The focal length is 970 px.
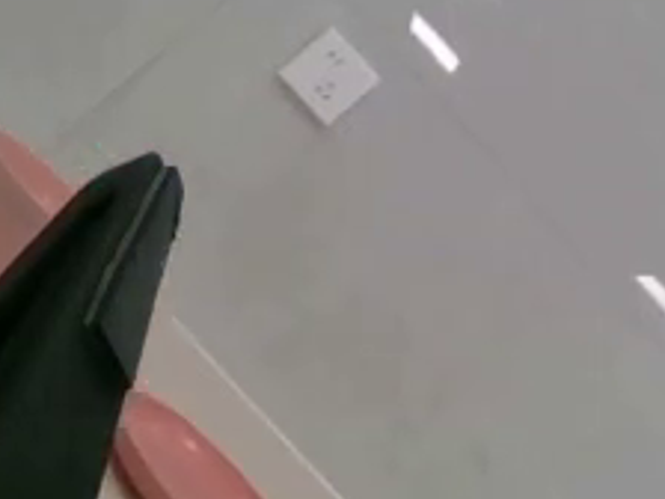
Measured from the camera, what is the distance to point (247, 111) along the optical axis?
3.777 ft

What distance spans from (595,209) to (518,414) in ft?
0.844

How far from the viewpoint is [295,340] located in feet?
3.742

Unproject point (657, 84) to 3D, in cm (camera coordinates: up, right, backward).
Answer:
(19.8, 38.9, -111.9)

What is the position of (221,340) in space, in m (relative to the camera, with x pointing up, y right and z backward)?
(-0.103, -0.124, -1.146)

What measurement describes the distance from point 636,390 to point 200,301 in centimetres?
51.8

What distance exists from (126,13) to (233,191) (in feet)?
0.800

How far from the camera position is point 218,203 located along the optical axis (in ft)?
3.772

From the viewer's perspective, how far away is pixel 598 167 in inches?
44.18

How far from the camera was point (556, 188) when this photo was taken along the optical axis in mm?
1125

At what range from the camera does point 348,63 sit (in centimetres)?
114.4

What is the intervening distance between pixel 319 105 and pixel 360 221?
0.474ft

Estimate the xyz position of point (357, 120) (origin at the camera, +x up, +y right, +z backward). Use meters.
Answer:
(0.152, 0.030, -1.142)

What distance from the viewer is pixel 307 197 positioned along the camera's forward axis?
1144mm

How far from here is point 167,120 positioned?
45.56 inches

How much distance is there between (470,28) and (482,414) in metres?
0.455

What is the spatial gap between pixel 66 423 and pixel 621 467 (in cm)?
110.3

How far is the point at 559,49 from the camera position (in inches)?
44.41
